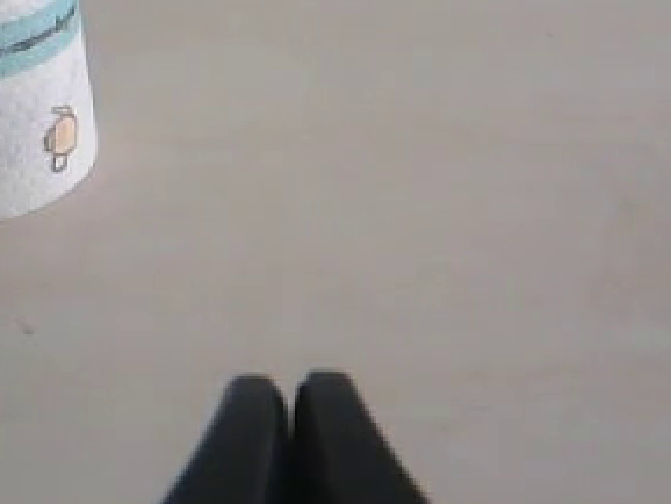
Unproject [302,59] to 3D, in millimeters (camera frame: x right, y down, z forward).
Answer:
(-15, -88, 514)

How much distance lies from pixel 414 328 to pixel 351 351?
0.077 feet

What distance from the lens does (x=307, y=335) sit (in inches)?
14.99

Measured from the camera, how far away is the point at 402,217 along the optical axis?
42.7 cm

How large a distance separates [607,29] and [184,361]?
27.5cm

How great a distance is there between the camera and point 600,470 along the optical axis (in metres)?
0.34

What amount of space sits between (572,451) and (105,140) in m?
0.23

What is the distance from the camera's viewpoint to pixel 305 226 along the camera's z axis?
0.42 m

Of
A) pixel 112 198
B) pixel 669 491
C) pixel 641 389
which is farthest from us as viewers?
pixel 112 198

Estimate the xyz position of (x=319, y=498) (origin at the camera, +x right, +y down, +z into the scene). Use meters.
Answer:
(-0.001, 0.020, 0.094)

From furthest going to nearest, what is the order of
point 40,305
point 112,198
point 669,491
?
point 112,198 > point 40,305 > point 669,491

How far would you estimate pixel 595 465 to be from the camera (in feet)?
1.12

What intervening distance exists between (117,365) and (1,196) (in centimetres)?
9.2

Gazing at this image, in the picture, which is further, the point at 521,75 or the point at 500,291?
the point at 521,75

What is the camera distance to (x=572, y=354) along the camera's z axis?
1.227ft

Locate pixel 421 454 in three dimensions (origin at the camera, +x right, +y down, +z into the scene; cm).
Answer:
(2.5, 5.9, 34.4)

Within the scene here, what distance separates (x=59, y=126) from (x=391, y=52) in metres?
0.17

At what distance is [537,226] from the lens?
42.3cm

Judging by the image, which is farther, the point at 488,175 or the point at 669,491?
the point at 488,175

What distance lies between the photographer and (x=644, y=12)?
0.55 meters

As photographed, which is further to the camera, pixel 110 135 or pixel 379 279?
pixel 110 135

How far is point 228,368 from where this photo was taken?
1.214 ft

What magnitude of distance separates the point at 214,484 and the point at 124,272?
12.51 inches
